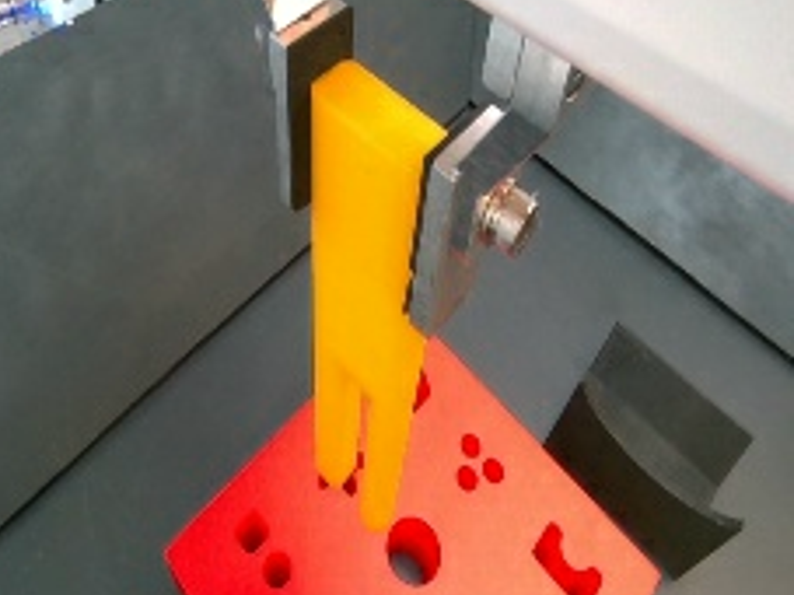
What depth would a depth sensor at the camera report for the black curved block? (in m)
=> 0.449 metres
